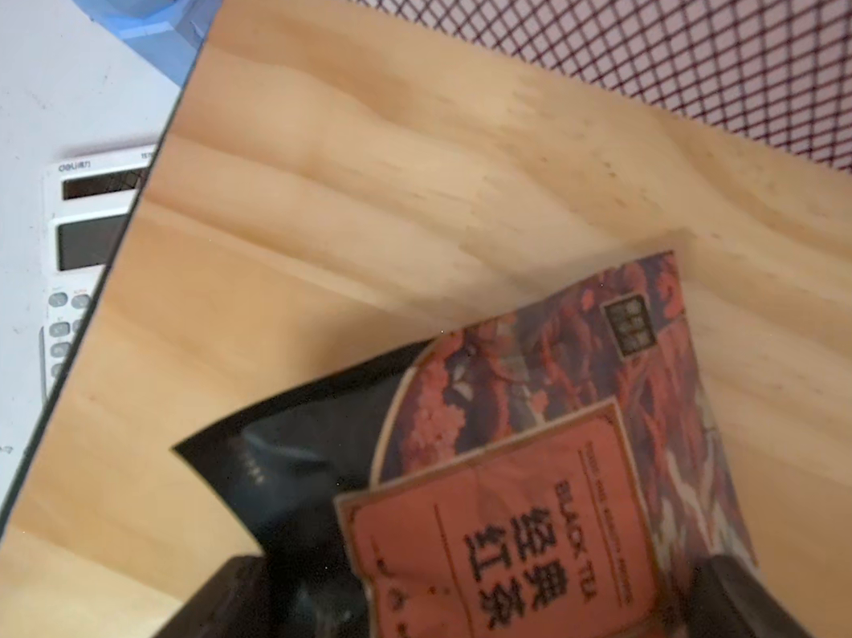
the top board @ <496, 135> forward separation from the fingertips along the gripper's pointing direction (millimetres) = 51
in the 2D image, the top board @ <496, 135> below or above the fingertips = above
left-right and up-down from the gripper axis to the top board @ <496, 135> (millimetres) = left by 1 and up by 63
